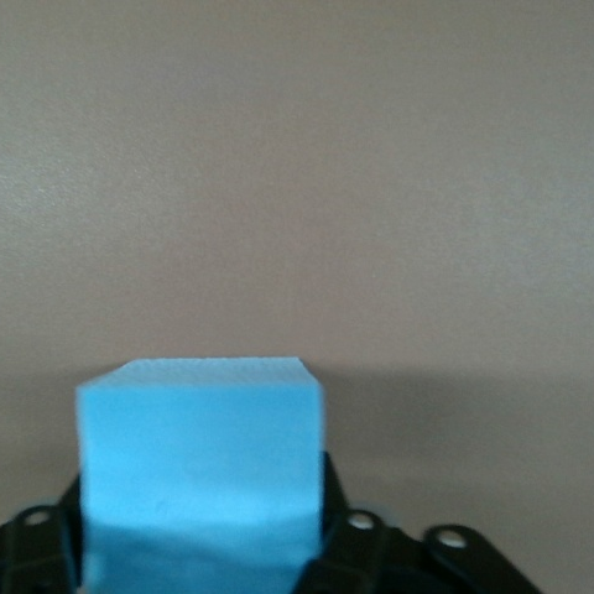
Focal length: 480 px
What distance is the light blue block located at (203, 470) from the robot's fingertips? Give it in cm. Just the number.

4.8

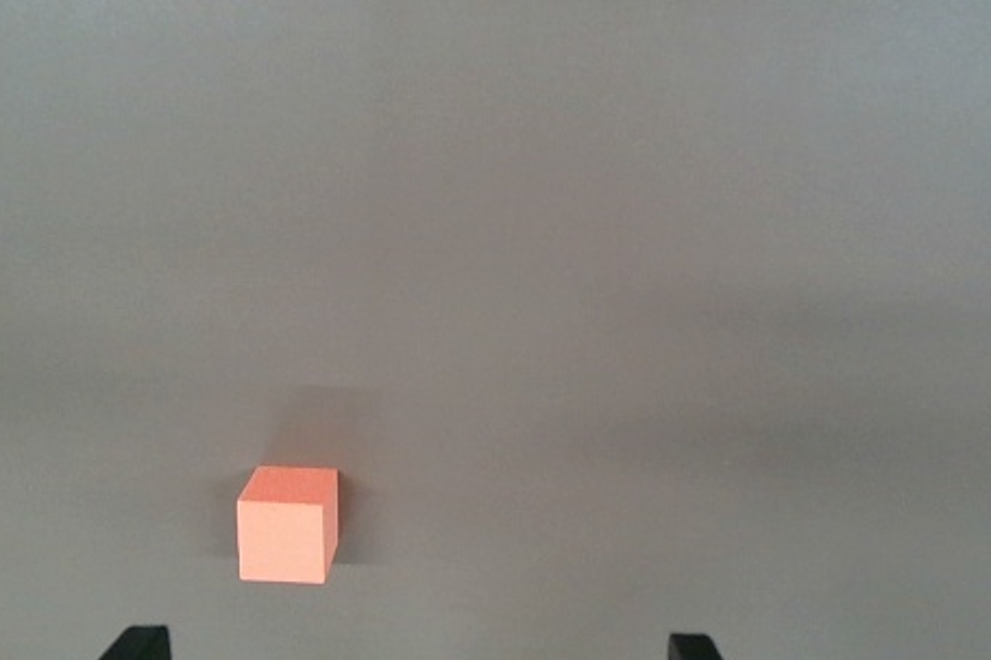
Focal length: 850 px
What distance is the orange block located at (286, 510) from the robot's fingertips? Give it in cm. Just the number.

44.3

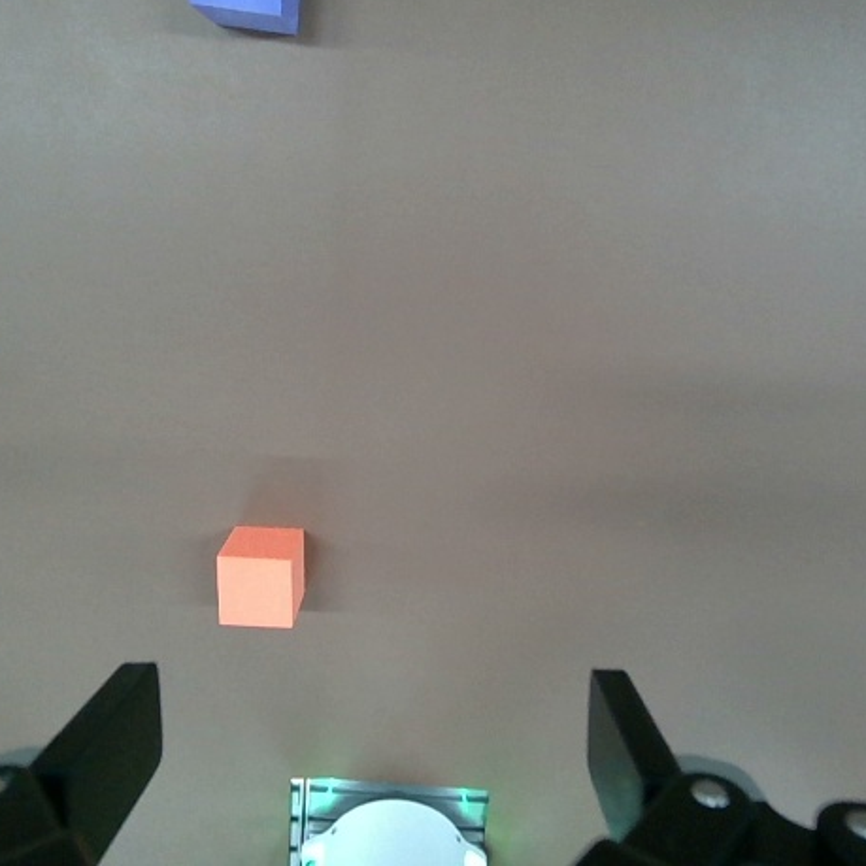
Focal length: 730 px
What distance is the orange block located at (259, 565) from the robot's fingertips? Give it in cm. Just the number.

44.4

